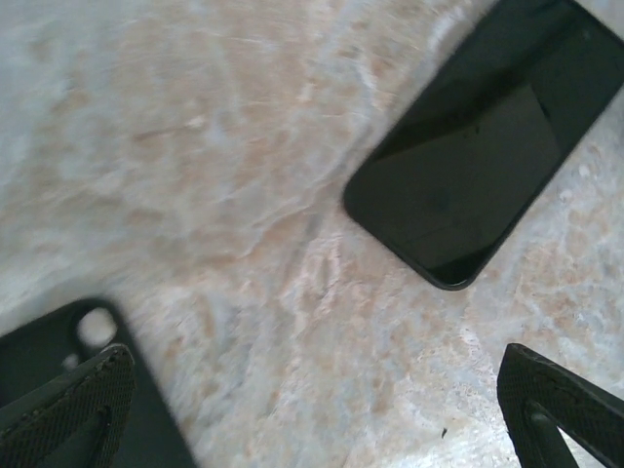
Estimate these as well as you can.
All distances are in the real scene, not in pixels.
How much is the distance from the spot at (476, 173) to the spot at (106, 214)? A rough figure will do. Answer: 7 inches
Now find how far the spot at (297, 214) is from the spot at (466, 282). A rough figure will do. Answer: 3 inches
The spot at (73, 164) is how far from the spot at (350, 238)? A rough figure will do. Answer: 5 inches
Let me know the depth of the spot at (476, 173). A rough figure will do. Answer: 7 inches
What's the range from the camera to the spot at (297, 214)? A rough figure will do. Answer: 7 inches
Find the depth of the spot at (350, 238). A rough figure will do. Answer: 7 inches
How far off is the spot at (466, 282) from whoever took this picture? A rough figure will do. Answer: 7 inches
